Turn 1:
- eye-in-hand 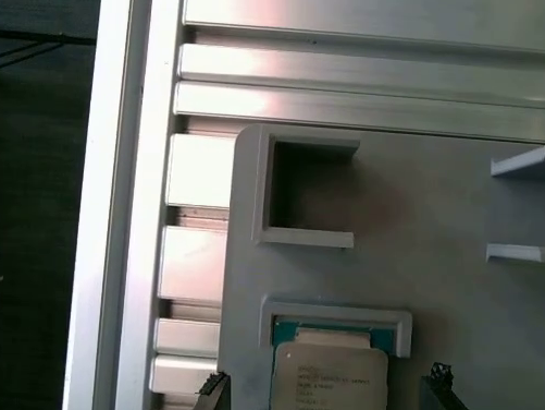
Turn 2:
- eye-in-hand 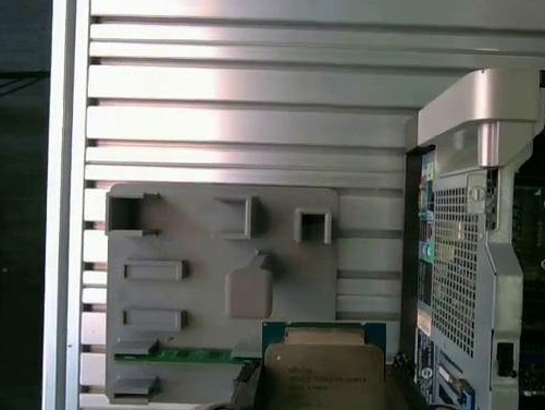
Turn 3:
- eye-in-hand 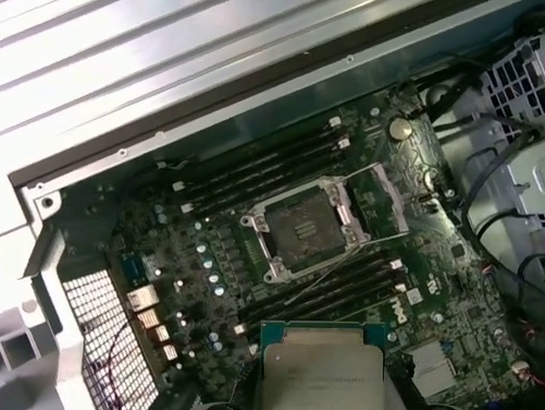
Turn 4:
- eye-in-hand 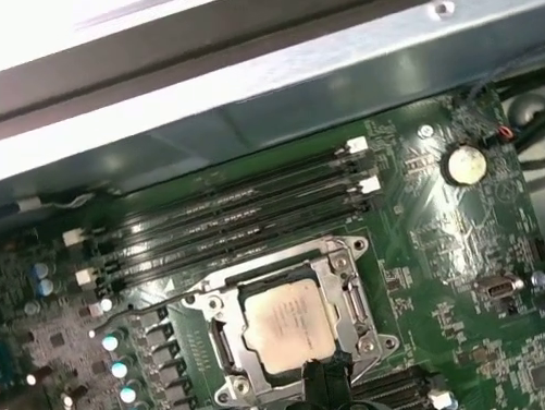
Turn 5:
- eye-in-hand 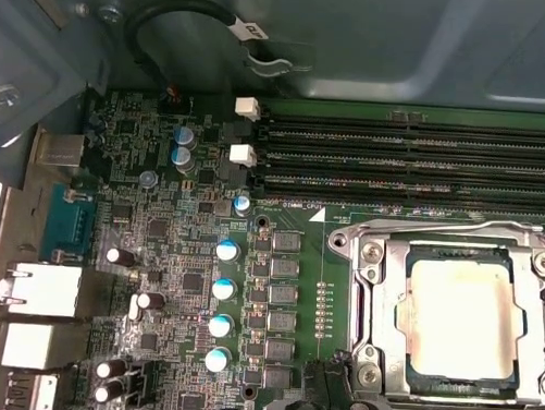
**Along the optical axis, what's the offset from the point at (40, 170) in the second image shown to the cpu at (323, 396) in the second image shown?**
Depth difference is -114.6 cm.

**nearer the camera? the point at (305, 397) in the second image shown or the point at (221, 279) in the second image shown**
The point at (305, 397) in the second image shown sits closer.

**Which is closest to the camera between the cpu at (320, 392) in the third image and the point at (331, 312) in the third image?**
The nearer one is the cpu at (320, 392) in the third image.

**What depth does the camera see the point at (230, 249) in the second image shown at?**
The depth is 41.1 cm.

